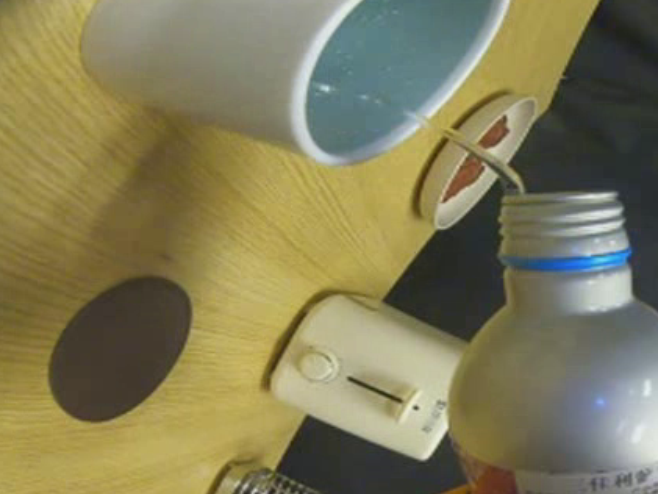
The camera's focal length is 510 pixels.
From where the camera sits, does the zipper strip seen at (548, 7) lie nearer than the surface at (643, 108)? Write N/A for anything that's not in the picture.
N/A

At which pixel can you see the cup, and how far away, in centimetres? Write N/A for anything that's not in the picture.
(300, 33), 7.2 centimetres

Any bottle in view?
yes

